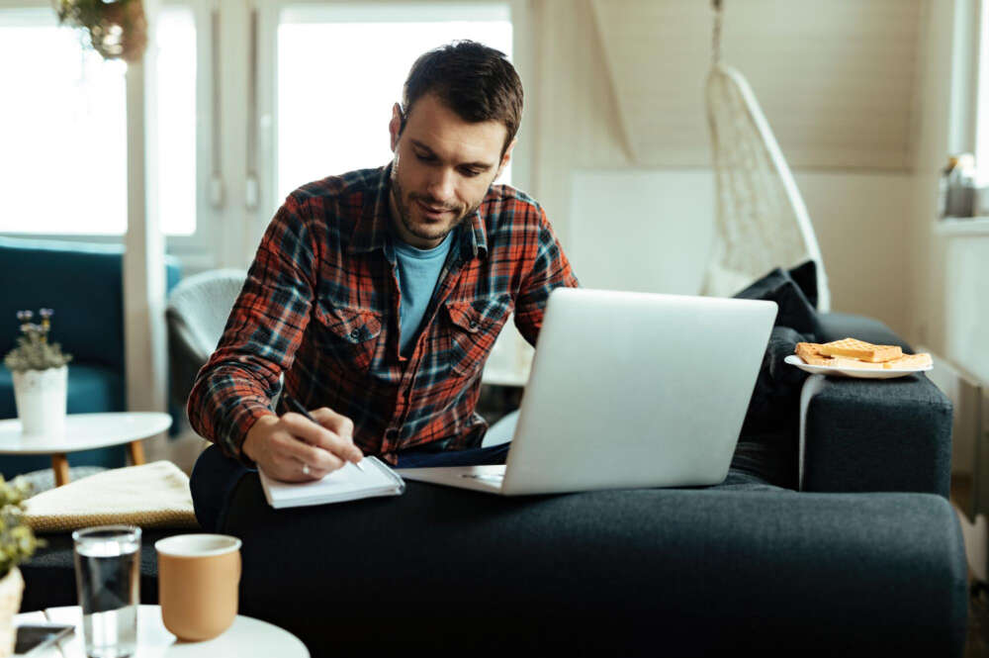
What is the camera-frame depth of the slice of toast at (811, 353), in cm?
147.4
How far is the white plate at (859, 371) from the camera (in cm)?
142.9
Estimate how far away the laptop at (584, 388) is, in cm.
106.2
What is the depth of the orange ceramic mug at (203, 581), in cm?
89.9
